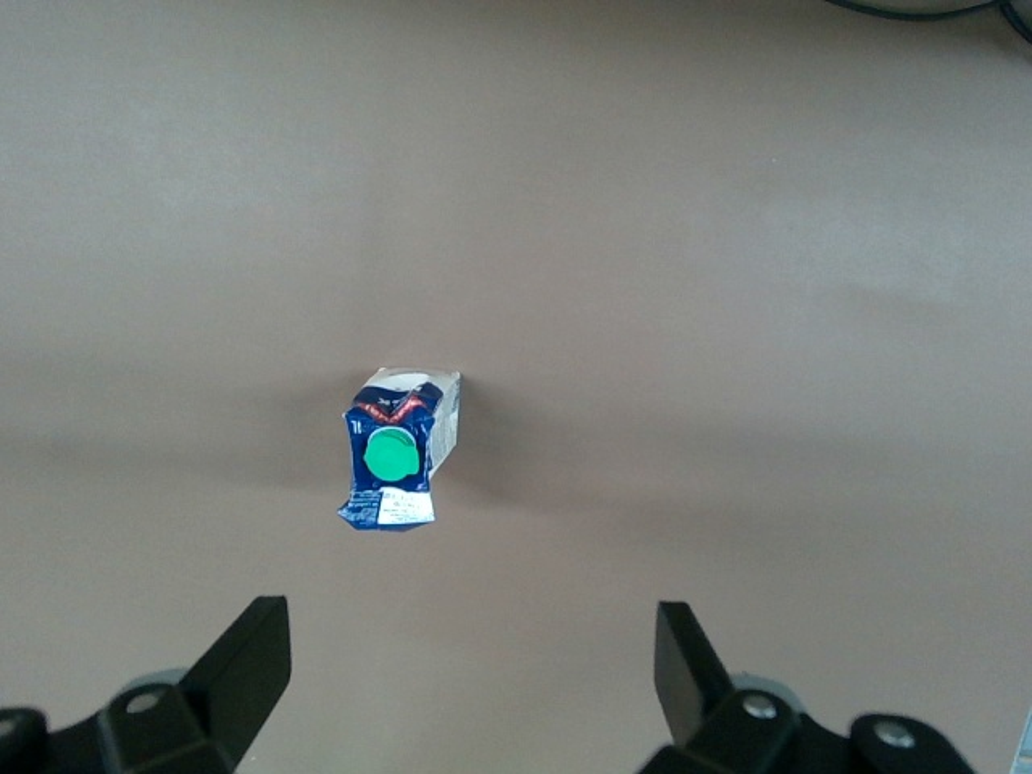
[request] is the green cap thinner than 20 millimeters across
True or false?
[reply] False.
